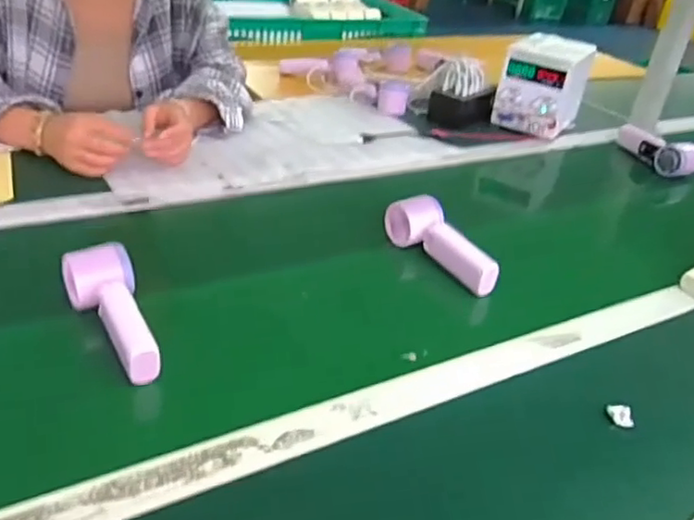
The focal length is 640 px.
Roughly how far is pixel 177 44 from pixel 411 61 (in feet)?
1.92

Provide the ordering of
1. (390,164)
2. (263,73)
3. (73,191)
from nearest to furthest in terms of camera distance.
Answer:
(73,191) → (390,164) → (263,73)

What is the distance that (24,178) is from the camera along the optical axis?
32.90 inches

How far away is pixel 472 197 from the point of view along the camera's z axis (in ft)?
4.32

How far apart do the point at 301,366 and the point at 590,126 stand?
2.814 ft

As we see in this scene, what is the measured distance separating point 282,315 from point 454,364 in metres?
0.23

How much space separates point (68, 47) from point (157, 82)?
0.15 m

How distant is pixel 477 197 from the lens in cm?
130.6

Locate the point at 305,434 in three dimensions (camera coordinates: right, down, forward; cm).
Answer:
(-3.4, 14.3, 52.0)

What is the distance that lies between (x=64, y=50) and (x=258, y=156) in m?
0.37

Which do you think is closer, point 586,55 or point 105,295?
point 105,295

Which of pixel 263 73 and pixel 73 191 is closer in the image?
pixel 73 191

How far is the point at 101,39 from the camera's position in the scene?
101.3 cm

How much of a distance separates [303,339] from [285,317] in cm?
3.3

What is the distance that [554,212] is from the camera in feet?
4.44

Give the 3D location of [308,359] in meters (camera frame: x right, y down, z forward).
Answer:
(-0.046, 0.120, 0.765)

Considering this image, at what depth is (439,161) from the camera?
3.439 ft

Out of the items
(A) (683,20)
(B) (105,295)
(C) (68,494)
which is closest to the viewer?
(C) (68,494)

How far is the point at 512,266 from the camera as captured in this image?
1.29 meters

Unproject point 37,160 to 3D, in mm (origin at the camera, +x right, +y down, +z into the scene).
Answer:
(-430, -138, 885)

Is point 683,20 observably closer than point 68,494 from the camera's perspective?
No

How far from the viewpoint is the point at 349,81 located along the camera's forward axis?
1331mm

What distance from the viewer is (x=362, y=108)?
1.23 m
